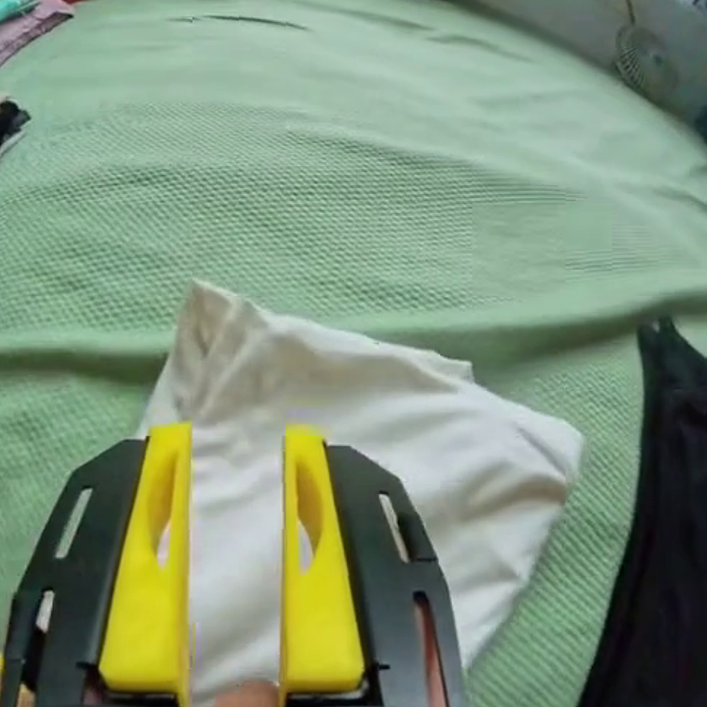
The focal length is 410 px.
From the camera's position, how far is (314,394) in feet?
0.772

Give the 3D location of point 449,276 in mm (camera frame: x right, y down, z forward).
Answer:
(74, -59, 315)

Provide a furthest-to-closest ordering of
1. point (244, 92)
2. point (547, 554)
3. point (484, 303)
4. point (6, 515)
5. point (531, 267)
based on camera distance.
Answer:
point (244, 92)
point (531, 267)
point (484, 303)
point (547, 554)
point (6, 515)

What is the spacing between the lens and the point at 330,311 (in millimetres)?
276

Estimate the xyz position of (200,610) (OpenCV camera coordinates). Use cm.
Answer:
(-7.3, 12.9, 16.6)

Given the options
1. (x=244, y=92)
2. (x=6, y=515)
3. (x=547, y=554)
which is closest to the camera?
(x=6, y=515)

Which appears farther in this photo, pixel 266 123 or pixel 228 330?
pixel 266 123

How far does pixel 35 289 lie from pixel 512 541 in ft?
1.158

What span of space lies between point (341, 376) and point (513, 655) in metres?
0.200

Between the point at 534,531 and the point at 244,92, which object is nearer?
the point at 534,531

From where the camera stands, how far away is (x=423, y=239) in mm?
332

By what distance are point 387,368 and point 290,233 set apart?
0.428 ft

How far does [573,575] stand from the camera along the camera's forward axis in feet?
0.744

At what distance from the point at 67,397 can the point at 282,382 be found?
14.0cm

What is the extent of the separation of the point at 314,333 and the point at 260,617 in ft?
0.539

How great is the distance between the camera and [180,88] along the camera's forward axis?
0.388 m

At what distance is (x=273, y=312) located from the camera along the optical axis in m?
0.261

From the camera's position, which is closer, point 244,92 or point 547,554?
point 547,554

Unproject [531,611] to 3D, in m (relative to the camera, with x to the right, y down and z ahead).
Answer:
(0.120, 0.148, 0.210)

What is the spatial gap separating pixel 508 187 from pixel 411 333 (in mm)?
231

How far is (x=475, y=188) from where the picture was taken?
1.235 ft

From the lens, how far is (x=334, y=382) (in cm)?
23.9

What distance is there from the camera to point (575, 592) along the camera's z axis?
221 millimetres
